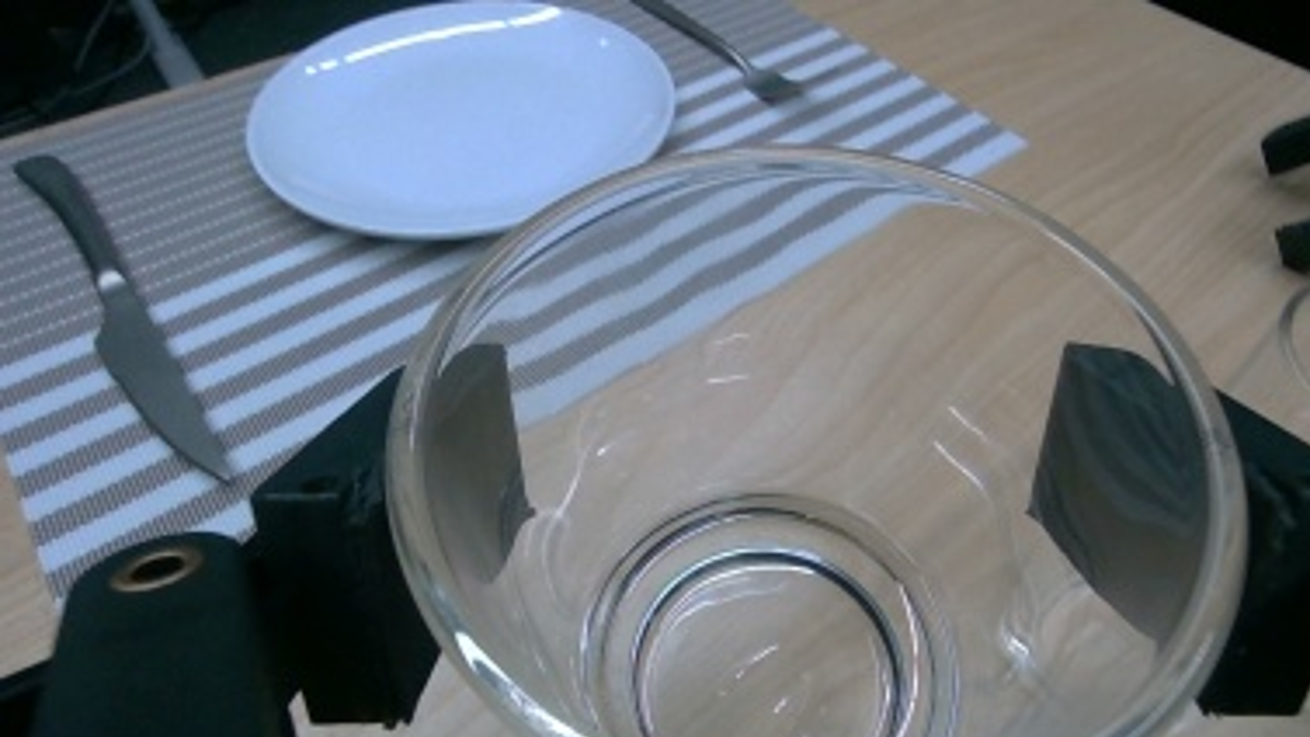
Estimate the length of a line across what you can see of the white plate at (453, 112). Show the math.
Physical span ≈ 19.8 cm
Opposite edges: (247, 139), (672, 100)
Span in pixels = sqrt((672 - 247)^2 + (139 - 100)^2) = 427 px
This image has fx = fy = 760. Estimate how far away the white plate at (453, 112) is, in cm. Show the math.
Distance from the camera = focal length * physical span / span in pixels = 760 * 19.8 / 427 = 35.2 cm
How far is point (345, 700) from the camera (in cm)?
7.8
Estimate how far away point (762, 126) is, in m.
0.394
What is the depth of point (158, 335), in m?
0.291
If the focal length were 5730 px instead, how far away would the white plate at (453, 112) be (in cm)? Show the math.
Distance from the camera = focal length * physical span / span in pixels = 5730 * 19.8 / 427 = 265.7 cm
